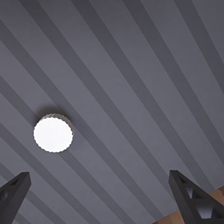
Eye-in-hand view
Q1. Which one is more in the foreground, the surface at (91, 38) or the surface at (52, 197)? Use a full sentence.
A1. Between the surface at (91, 38) and the surface at (52, 197), the one closer to the camera is the surface at (91, 38).

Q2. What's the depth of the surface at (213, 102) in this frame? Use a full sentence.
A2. The camera is separated from the surface at (213, 102) by 23.3 cm.

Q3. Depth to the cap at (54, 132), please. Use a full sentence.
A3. Measured from the camera, the cap at (54, 132) is 22.3 cm away.

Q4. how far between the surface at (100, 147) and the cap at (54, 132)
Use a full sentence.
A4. The straight-line distance between the surface at (100, 147) and the cap at (54, 132) is 6.2 cm.

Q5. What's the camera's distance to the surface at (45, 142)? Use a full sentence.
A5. The surface at (45, 142) appears at a camera distance of 22.6 cm.

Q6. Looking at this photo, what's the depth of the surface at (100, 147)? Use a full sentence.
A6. The surface at (100, 147) lies at roughly 24.7 cm from the camera.

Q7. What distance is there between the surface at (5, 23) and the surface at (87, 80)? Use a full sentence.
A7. The distance from the surface at (5, 23) to the surface at (87, 80) is 10.0 cm.

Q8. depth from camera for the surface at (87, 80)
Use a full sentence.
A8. The estimated depth of the surface at (87, 80) from the camera is 21.8 cm.

